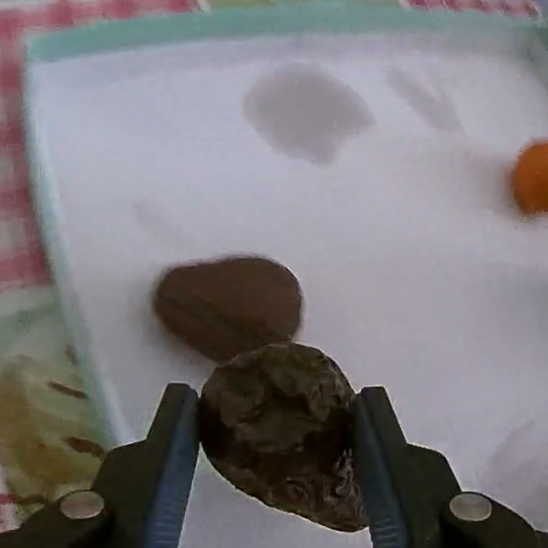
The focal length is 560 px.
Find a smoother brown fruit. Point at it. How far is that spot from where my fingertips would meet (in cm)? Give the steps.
Where the fingertips would meet: at (267, 397), depth ≈ 13.1 cm
Smoother brown fruit: at (226, 309), depth ≈ 16.1 cm
Ahead = object depth - fingertip depth = 16.1 - 13.1 = 3.0 cm
Right of the fingertips ≈ -1.2 cm
Down from the fingertips ≈ -1.8 cm
Total distance = √(ahead² + right² + down²) = √(3.0² + (-1.2)² + (-1.8)²) = 3.7 cm
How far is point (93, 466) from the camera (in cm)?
15.8
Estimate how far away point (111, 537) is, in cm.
7.2
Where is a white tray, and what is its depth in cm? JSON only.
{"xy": [440, 159], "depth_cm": 24.7}
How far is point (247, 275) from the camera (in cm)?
16.5
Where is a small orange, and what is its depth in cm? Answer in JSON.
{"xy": [545, 178], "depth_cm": 23.4}
